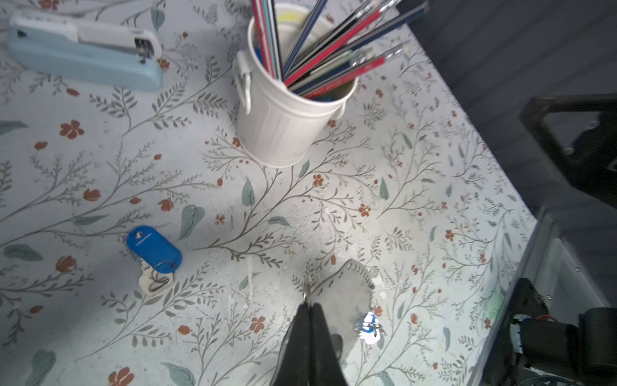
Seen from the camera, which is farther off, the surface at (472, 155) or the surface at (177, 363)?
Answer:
surface at (472, 155)
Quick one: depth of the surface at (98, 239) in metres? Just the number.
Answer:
0.180
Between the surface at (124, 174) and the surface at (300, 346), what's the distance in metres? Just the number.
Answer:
0.222
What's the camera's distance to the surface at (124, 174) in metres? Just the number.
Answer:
0.200
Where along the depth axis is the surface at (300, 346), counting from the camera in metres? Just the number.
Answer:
0.070
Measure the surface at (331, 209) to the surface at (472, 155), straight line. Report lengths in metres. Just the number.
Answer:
0.357
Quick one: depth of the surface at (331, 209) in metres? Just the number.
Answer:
0.276
